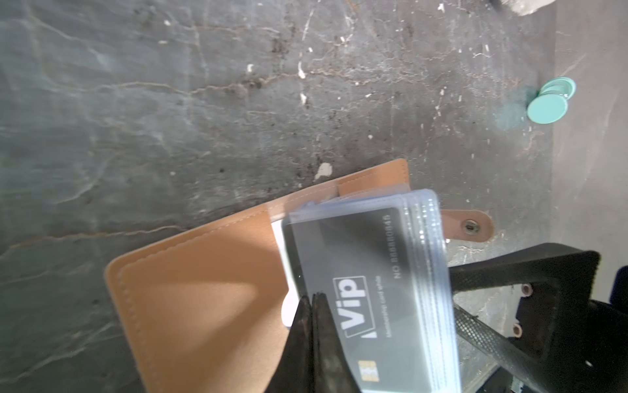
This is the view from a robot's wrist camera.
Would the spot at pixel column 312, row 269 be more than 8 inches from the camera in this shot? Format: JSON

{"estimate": false}

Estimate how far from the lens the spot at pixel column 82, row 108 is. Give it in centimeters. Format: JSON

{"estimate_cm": 7}

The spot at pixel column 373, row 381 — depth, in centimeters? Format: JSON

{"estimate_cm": 11}

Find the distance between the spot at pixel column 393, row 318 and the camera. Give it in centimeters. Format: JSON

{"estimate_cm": 10}

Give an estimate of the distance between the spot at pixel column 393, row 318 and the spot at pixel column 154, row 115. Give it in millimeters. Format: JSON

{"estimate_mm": 126}

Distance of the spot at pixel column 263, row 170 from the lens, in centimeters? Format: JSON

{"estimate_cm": 11}

